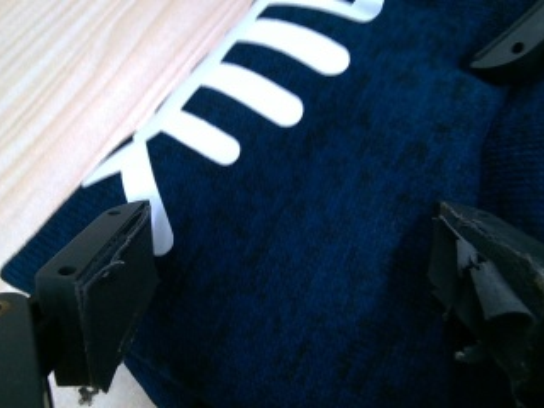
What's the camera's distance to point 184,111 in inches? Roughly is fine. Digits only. 5
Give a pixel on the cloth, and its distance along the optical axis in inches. 323,213, 4 inches
